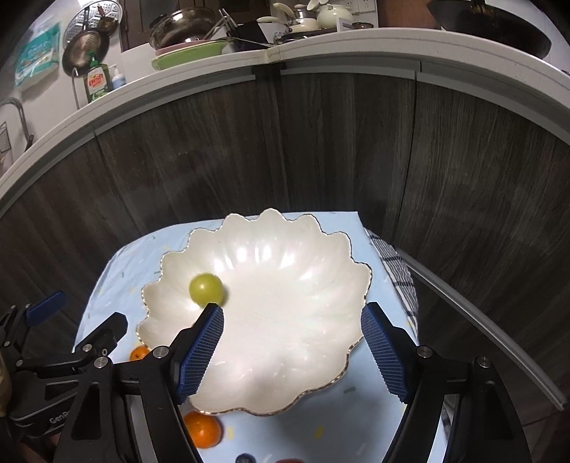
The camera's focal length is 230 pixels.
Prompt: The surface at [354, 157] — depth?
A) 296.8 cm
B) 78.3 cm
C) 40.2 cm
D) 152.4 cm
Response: C) 40.2 cm

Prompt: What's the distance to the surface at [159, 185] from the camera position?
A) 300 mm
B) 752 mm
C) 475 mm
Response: C) 475 mm

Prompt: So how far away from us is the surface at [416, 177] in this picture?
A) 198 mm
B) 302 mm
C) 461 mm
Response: B) 302 mm

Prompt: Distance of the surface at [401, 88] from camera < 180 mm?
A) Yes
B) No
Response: B) No

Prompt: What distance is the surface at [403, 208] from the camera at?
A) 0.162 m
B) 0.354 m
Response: B) 0.354 m

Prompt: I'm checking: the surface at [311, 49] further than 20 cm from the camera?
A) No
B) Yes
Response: B) Yes

